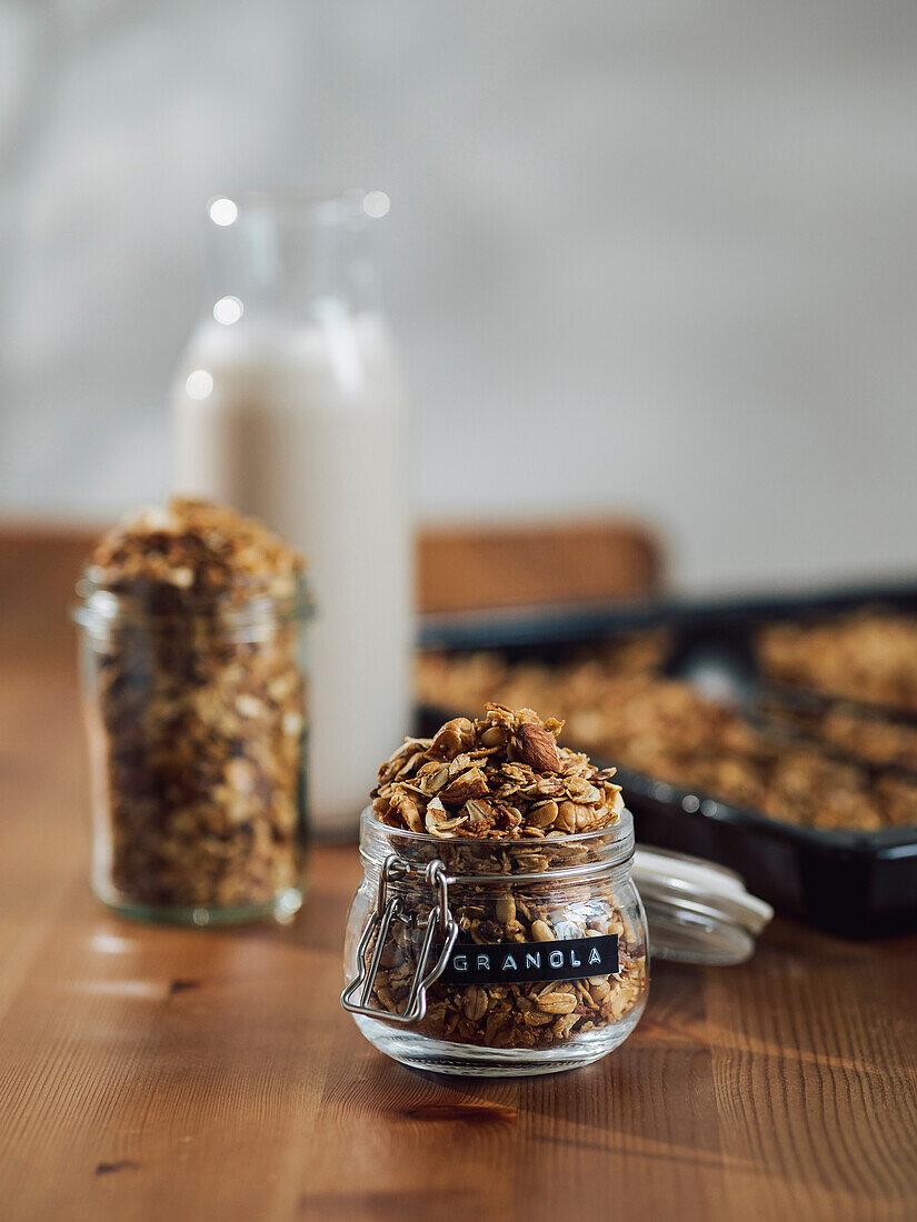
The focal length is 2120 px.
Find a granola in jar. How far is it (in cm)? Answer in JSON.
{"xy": [197, 715], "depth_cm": 58.9}
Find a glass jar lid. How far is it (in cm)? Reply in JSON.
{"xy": [697, 909], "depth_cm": 53.7}
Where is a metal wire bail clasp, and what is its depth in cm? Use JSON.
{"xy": [381, 935], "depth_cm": 49.1}
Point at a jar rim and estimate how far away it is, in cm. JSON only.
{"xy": [485, 847], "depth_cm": 48.4}
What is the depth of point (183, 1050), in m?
0.521
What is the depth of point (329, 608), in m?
0.670
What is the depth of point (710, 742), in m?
0.740
